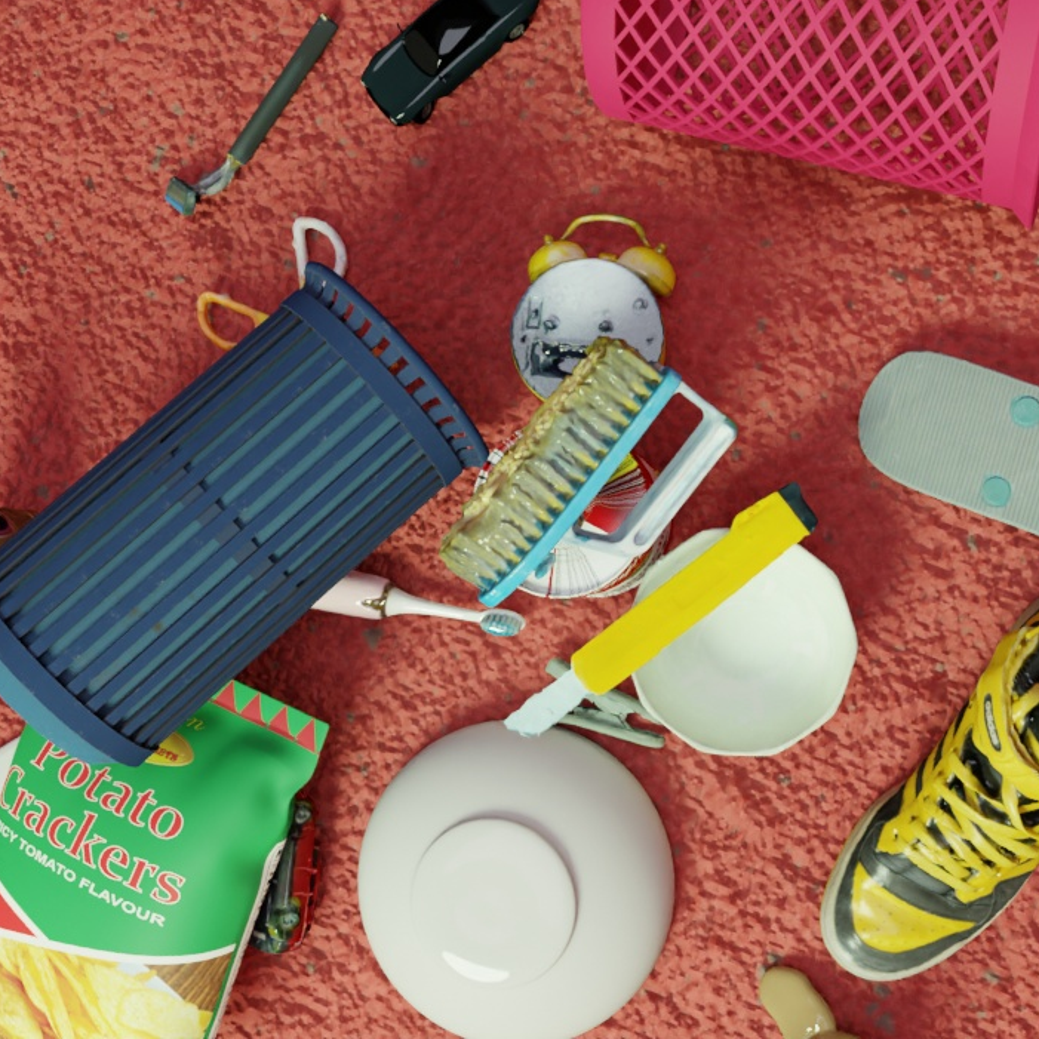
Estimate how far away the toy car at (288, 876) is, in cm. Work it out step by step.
Opposite edges: (310, 801), (262, 951)
True size across the view ≈ 8.8 cm
Apparent size = √((310 - 262)² + (951 - 801)²) = 157 px
Focal length ≈ 1360 px
Depth = focal length · true size / apparent size = 1360 · 8.8 / 157 = 76.2 cm
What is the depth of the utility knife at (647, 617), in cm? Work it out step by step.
Opposite edges: (513, 731), (804, 499)
True size across the view ≈ 18.6 cm
Apparent size = √((804 - 513)² + (731 - 499)²) = 372 px
Depth = focal length · true size / apparent size = 1360 · 18.6 / 372 = 68.0 cm
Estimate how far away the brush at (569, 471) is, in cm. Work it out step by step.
Opposite edges: (672, 370), (483, 604)
True size across the view ≈ 13.7 cm
Apparent size = √((672 - 483)² + (604 - 370)²) = 301 px
Depth = focal length · true size / apparent size = 1360 · 13.7 / 301 = 61.9 cm
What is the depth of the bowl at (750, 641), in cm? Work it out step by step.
Opposite edges: (725, 528), (725, 755)
True size across the view ≈ 11.9 cm
Apparent size = 755 - 528 = 227 px
Depth = focal length · true size / apparent size = 1360 · 11.9 / 227 = 71.3 cm
